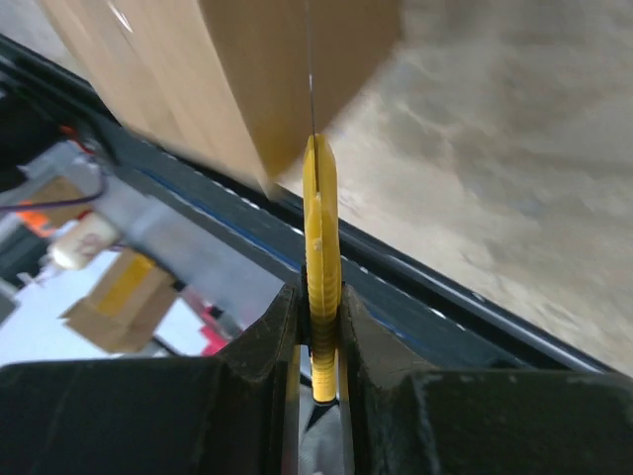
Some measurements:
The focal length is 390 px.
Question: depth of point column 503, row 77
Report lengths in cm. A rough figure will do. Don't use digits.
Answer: twelve centimetres

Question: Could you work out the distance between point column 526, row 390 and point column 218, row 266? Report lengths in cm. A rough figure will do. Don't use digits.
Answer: fifty-one centimetres

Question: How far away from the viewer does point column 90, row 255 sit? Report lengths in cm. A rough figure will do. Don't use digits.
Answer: eighty-two centimetres

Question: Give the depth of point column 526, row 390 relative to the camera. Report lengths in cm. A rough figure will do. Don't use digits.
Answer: three centimetres

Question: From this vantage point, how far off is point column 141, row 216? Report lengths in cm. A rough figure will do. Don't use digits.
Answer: fifty-eight centimetres

